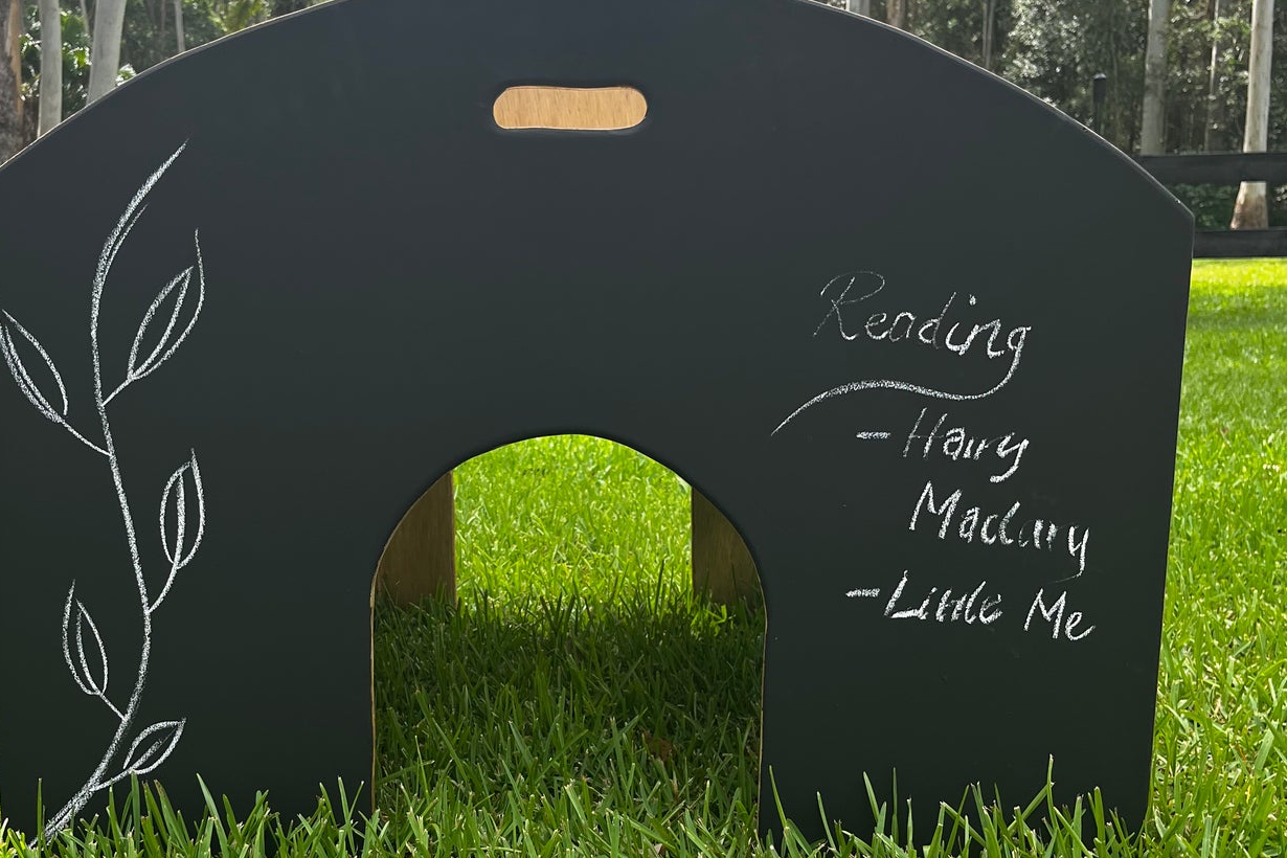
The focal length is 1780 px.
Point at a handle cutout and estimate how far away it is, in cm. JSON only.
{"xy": [570, 106], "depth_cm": 123.0}
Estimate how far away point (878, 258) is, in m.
1.138
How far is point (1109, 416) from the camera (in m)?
1.160
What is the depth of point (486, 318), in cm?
114.7
